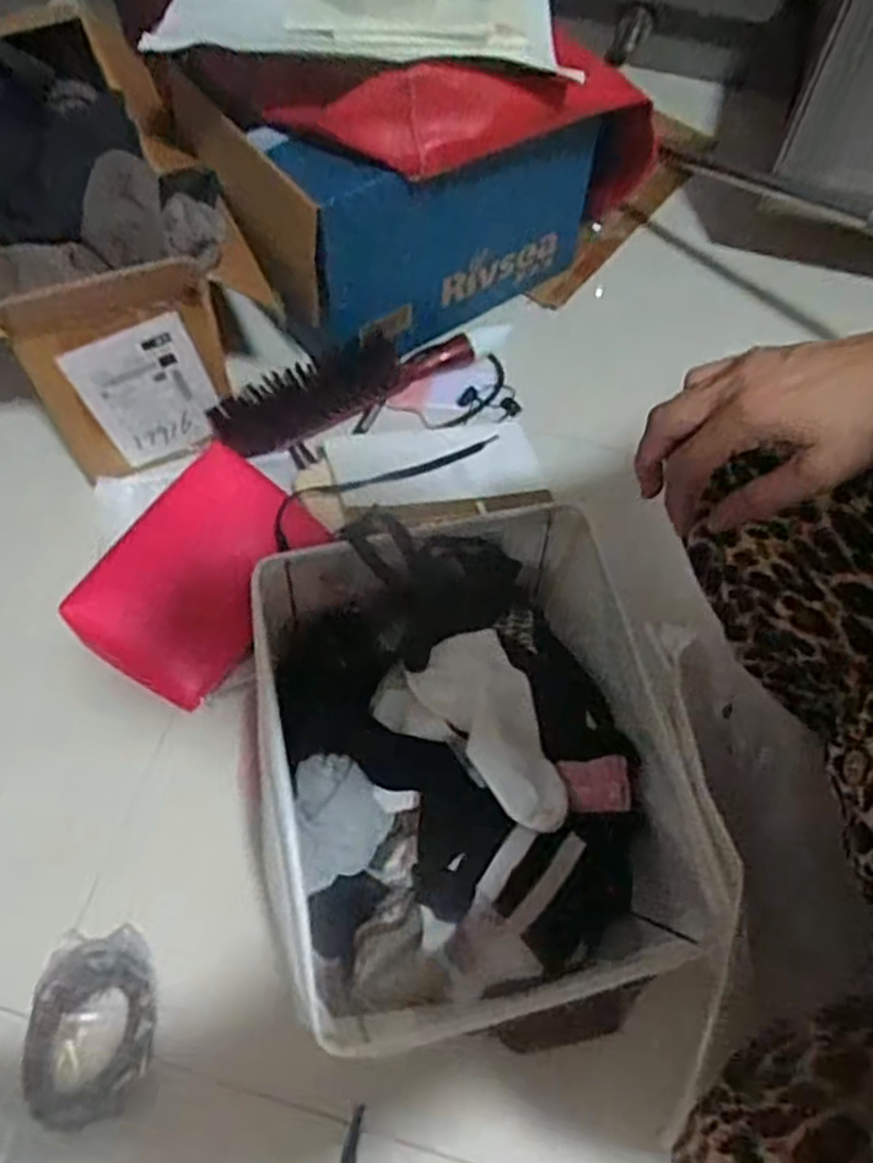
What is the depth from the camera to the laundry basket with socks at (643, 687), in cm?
59.2
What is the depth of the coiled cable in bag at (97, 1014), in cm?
57.4
